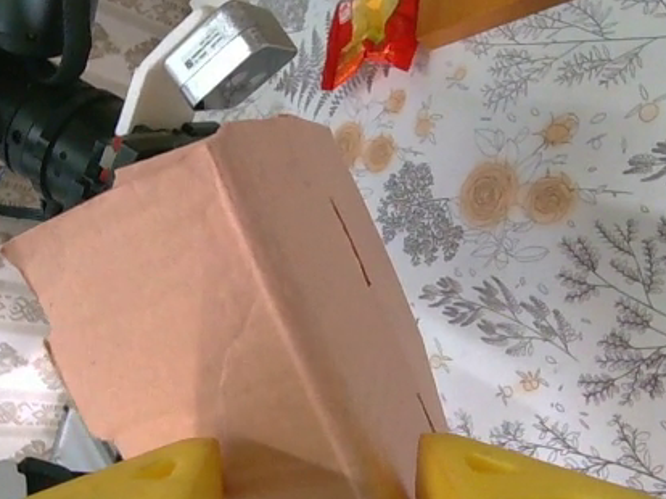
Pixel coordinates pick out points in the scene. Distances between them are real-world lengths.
Point [272, 248] and point [55, 10] are nine inches apart.
Between point [658, 332] and point [272, 248], the more distant from the lens is point [658, 332].
Along the camera's viewing axis, point [139, 240] is four inches out.
The z-distance from the camera to point [501, 4] is fifteen inches.
Out of point [55, 10] and point [26, 300], closest to the camera is point [55, 10].
In camera coordinates, point [644, 213] has a depth of twelve inches.
